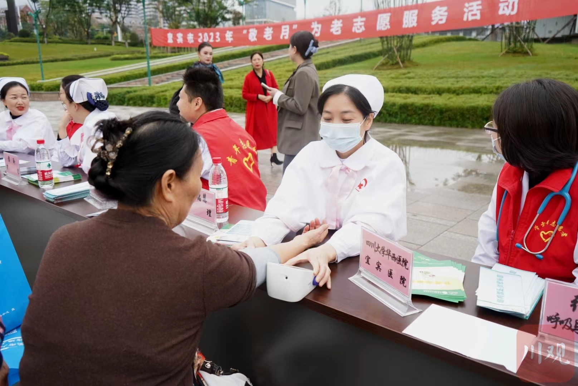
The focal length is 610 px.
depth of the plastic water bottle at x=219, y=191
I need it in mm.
1983
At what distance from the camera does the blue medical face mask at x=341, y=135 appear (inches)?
74.0
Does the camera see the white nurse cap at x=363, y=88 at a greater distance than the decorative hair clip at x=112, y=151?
Yes
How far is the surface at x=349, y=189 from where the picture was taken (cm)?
189.5
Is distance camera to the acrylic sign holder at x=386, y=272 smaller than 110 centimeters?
No
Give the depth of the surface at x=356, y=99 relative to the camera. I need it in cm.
186.2
